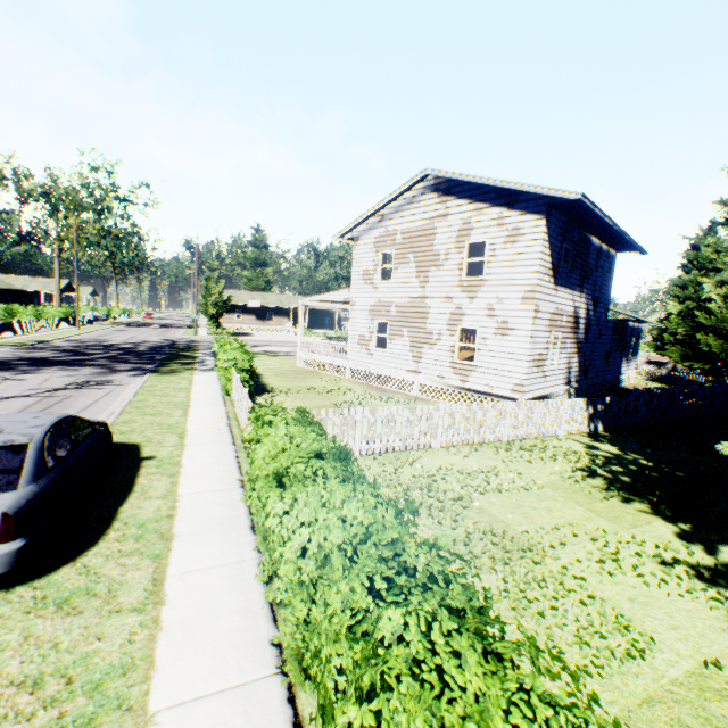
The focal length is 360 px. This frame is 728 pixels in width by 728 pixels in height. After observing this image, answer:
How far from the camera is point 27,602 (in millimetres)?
4117

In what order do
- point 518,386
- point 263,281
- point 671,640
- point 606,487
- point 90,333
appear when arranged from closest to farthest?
point 671,640
point 606,487
point 518,386
point 90,333
point 263,281

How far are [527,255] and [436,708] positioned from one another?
46.8ft

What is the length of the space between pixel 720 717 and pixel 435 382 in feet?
44.3

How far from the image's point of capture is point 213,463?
813 centimetres

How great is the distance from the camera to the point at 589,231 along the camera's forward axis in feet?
52.2

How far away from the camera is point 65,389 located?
1423cm

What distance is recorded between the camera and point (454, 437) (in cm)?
1049

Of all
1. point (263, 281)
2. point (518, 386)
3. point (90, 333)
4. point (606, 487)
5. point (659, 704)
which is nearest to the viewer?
point (659, 704)

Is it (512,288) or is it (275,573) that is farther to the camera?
(512,288)

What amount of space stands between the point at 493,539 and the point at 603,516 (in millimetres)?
2705

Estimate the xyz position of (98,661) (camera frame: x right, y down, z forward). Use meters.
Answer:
(-2.55, 2.86, 3.50)

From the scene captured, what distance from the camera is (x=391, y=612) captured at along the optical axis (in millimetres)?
2158

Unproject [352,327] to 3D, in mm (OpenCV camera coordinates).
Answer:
(-675, -2088, 20562)

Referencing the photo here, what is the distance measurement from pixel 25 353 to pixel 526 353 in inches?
1112

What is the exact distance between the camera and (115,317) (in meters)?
67.2

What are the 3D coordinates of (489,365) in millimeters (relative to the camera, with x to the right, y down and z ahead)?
(5069, 69, 14680)

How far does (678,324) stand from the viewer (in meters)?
26.8

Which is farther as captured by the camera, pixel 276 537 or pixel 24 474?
pixel 24 474

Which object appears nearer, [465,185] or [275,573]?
[275,573]

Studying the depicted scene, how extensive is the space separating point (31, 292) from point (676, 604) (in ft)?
286

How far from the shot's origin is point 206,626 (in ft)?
13.0

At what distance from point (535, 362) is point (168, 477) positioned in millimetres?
12798
